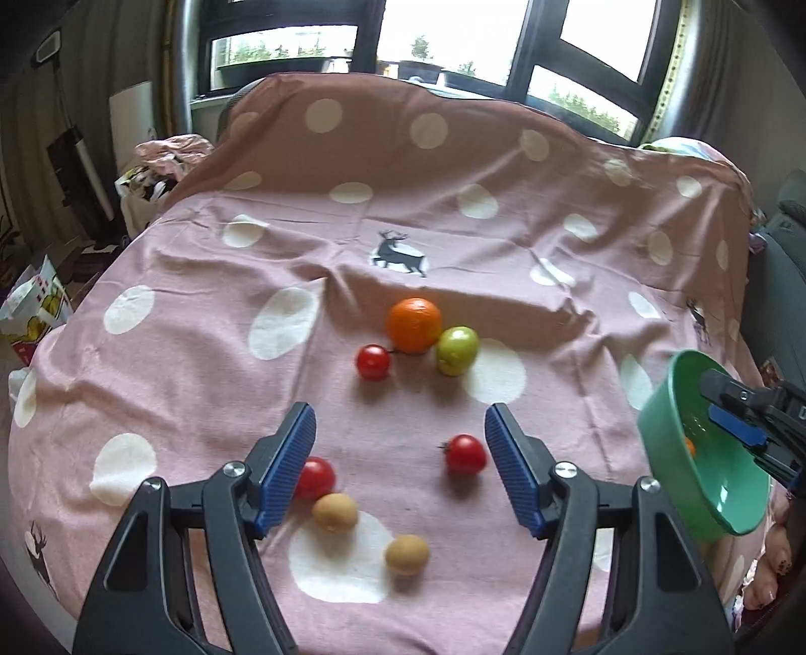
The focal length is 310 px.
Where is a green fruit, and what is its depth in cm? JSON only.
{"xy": [457, 350], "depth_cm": 23.3}
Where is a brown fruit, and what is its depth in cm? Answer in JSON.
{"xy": [335, 512], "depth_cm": 14.4}
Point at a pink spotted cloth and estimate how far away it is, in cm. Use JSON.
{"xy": [166, 383], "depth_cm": 19.1}
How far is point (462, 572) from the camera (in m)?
0.143
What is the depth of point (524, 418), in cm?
22.8
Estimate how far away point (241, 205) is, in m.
0.373
